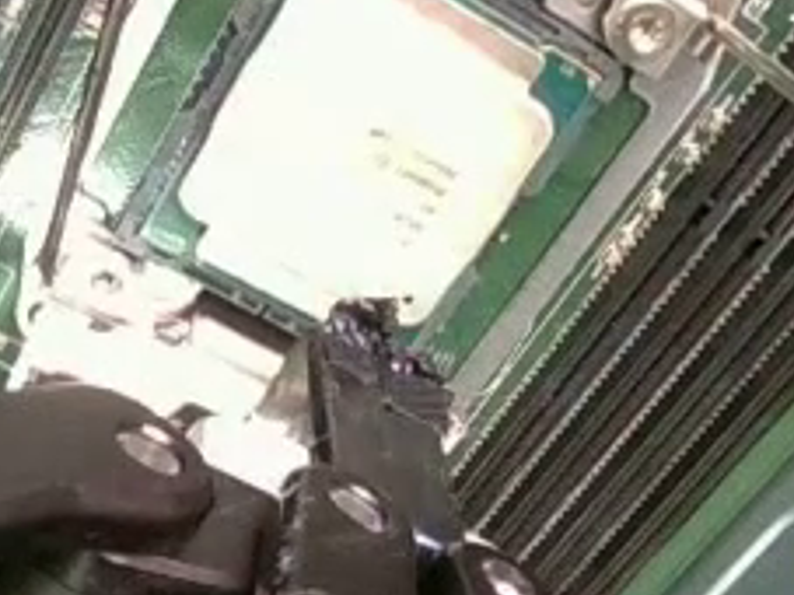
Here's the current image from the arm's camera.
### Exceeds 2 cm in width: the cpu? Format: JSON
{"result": true}

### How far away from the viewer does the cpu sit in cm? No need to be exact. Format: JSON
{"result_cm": 19}

